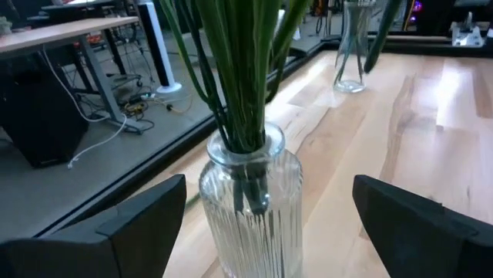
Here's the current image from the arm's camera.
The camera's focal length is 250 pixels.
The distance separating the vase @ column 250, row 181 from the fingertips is 1.1 centimeters.
